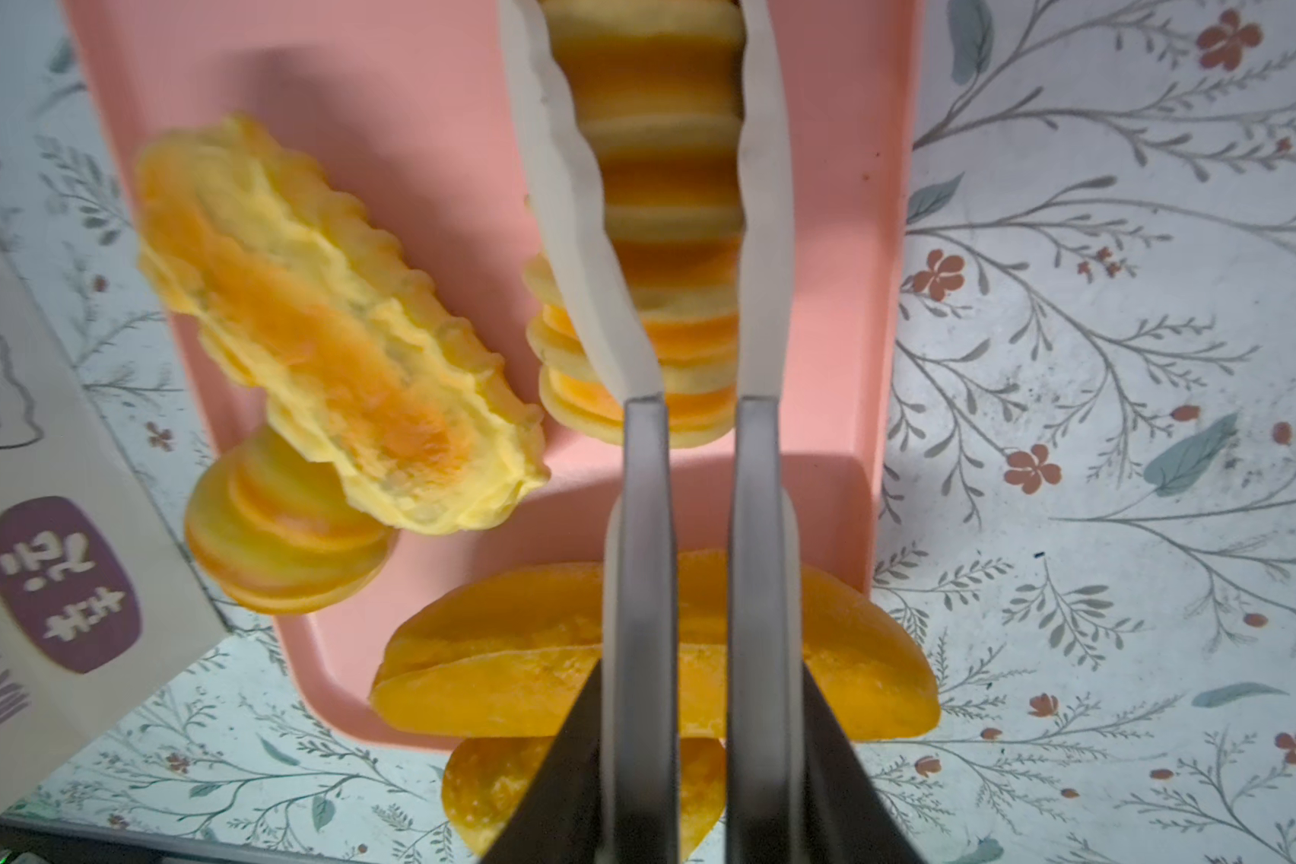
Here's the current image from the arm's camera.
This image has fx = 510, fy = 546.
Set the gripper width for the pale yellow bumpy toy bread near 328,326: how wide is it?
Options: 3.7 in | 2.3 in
2.3 in
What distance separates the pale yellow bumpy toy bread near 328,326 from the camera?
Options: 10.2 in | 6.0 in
6.0 in
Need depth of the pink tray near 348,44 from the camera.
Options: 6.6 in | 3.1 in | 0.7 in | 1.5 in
6.6 in
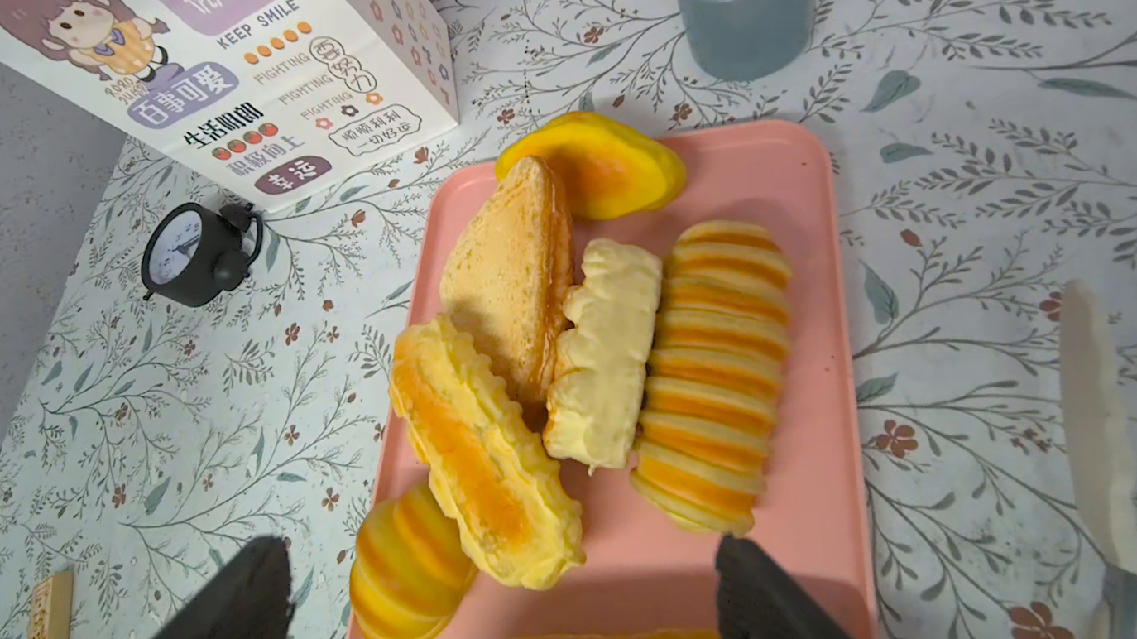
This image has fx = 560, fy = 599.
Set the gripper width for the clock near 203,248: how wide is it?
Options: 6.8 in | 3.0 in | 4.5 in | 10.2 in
4.5 in
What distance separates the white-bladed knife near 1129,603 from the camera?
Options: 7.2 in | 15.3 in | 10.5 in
7.2 in
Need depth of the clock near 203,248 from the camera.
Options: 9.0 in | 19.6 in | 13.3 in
19.6 in
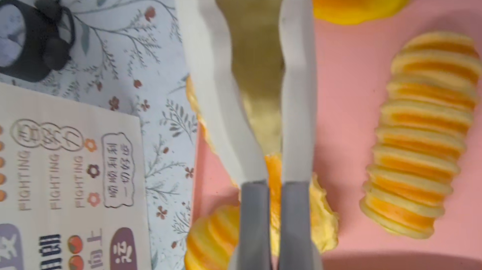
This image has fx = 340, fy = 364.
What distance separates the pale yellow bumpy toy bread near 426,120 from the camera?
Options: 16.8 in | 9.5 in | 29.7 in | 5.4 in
9.5 in
